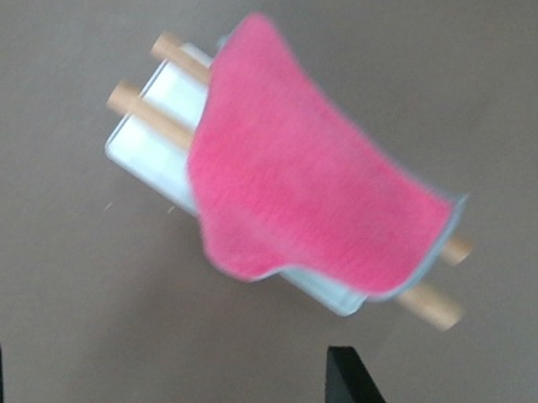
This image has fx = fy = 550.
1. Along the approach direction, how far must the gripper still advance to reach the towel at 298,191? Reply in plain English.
Looking down the gripper's axis, the fingertips are behind the towel at 298,191 by 5.5 in.
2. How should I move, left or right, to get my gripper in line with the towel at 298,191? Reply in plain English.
To center on the towel at 298,191, the arm must translate right.
